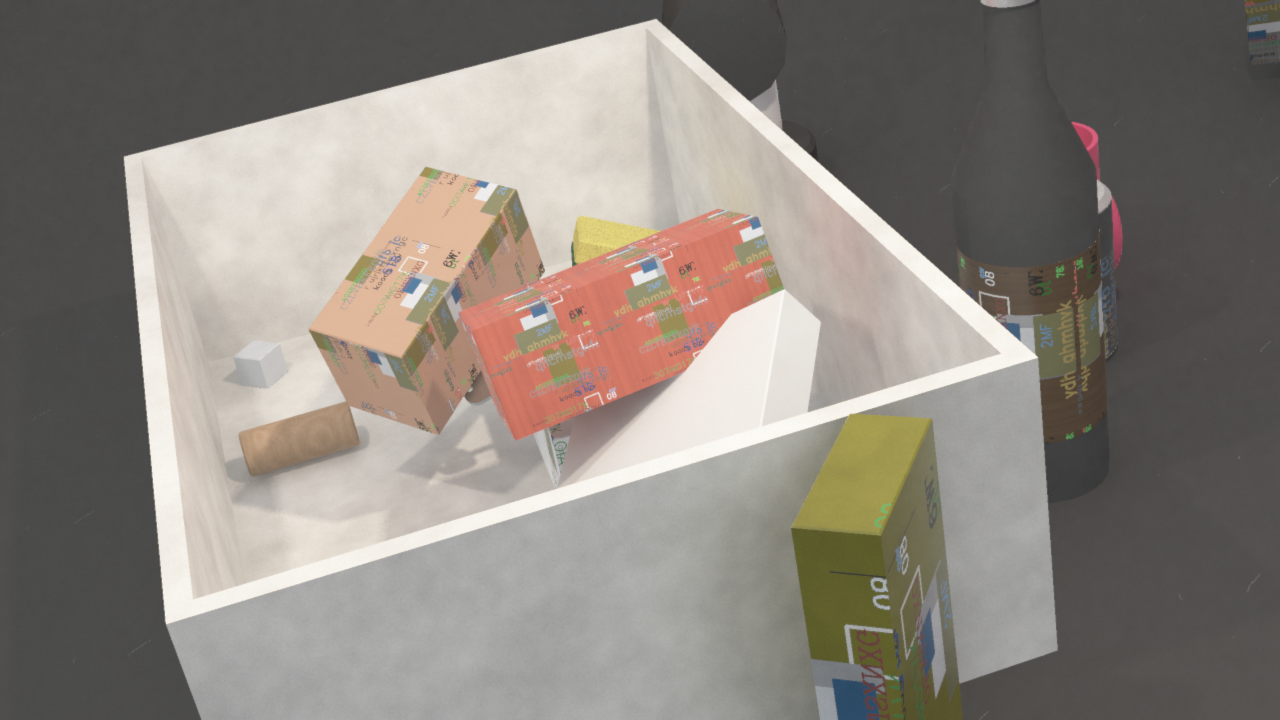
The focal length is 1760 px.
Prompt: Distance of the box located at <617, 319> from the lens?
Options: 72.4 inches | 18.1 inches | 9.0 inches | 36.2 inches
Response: 36.2 inches

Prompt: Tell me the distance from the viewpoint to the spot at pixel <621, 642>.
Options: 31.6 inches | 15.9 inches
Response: 31.6 inches

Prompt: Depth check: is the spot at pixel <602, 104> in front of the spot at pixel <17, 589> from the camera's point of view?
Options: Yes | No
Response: No

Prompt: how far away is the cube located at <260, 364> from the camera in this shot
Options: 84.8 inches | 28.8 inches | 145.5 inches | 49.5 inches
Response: 49.5 inches

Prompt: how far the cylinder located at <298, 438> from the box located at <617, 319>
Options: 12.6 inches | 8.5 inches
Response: 12.6 inches

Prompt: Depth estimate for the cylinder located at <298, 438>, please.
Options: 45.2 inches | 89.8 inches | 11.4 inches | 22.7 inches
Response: 45.2 inches

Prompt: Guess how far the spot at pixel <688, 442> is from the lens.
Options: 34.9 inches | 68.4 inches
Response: 34.9 inches

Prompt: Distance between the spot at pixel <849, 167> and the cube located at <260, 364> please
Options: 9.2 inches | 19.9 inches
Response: 19.9 inches

